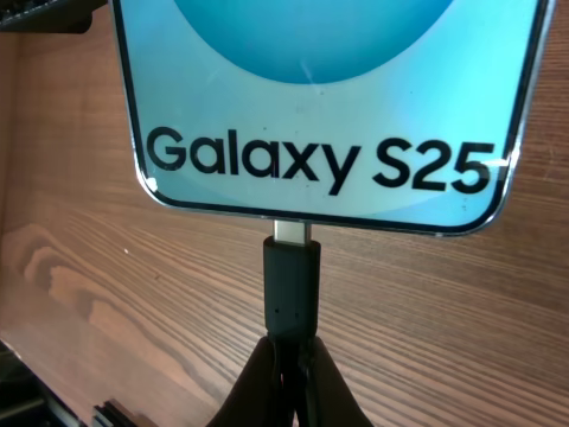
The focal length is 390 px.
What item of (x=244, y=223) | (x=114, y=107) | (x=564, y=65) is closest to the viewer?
(x=564, y=65)

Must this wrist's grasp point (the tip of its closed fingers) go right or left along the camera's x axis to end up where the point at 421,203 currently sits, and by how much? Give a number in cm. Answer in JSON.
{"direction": "right", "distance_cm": 2.2}

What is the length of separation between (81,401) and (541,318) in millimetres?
576

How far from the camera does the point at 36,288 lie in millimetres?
629

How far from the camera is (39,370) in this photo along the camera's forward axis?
24.28 inches

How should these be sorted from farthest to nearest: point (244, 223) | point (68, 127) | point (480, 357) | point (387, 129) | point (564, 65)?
point (68, 127) → point (244, 223) → point (480, 357) → point (564, 65) → point (387, 129)

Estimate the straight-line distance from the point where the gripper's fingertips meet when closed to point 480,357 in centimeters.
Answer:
20.1

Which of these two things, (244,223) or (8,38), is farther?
(8,38)

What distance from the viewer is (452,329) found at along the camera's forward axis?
9.95 inches

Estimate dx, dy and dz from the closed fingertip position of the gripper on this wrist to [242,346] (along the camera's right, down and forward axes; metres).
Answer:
(-0.041, 0.091, 0.267)

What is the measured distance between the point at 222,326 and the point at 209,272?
55 mm

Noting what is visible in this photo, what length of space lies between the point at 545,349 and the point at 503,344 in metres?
0.022

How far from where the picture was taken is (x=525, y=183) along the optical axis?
0.229m

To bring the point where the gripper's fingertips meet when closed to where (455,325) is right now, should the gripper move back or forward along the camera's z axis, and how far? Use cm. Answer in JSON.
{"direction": "forward", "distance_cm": 15.6}

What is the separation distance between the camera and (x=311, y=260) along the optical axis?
8.2cm

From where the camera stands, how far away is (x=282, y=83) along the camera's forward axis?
0.064 m

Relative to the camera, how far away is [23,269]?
0.658 meters

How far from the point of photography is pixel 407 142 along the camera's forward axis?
2.45 inches

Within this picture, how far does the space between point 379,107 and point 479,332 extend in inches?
9.13

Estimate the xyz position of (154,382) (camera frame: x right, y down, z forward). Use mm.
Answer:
(-148, 193, 440)

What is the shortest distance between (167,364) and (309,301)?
39.7cm

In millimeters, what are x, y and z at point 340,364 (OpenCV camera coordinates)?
(44, 119, 301)

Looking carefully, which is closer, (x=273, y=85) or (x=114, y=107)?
(x=273, y=85)

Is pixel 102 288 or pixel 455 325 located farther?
pixel 102 288

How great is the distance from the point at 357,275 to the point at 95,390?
426mm

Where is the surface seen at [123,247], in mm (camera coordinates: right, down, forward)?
(-199, 42, 479)

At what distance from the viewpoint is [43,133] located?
62.0 cm
